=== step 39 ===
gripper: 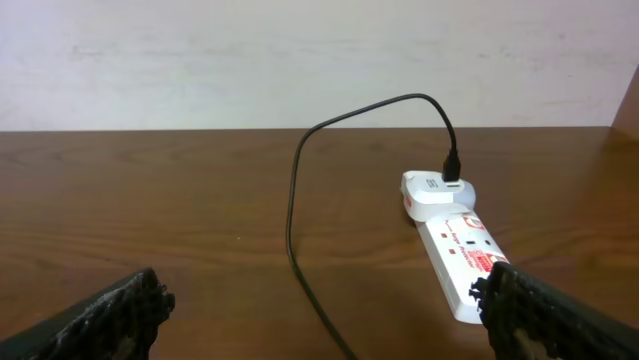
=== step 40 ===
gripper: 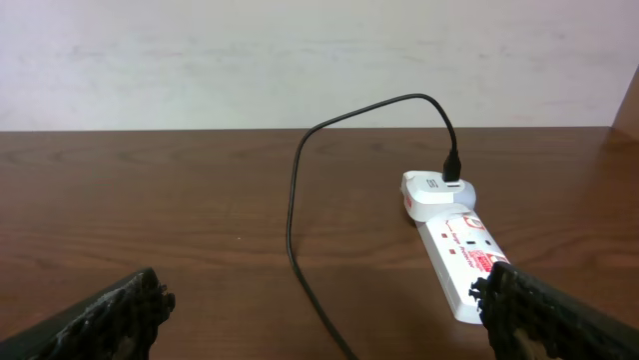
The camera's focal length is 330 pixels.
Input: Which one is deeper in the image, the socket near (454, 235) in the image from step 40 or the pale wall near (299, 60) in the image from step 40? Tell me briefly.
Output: The pale wall, by depth.
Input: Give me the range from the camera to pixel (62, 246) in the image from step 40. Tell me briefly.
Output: Roughly 13.8 inches.
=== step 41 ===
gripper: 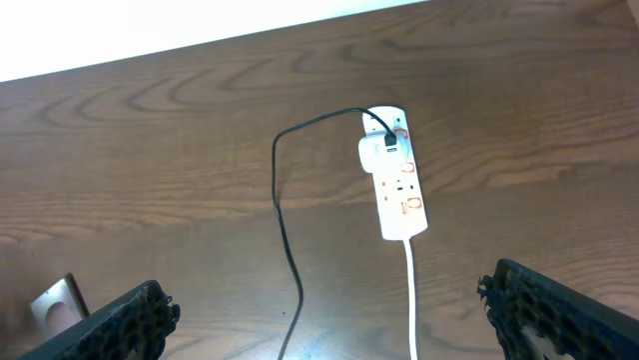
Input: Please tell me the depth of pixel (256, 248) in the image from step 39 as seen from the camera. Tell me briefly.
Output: About 13.3 inches.
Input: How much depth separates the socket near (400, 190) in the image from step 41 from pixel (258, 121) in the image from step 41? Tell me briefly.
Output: Something like 3.8 inches.
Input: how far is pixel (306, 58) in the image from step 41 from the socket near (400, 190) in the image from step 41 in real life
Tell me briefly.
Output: approx 11.7 inches
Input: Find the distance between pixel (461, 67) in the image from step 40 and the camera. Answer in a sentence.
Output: That's 22.1 inches.
